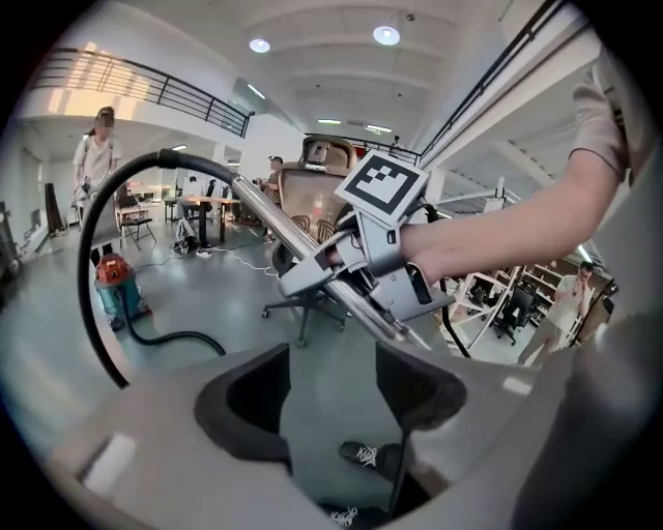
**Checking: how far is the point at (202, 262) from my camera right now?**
1619 mm

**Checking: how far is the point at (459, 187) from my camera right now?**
3450 mm

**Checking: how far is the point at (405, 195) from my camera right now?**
117 mm

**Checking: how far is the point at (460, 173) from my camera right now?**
2474 mm

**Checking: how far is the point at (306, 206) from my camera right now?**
828 mm

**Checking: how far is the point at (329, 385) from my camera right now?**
775 mm

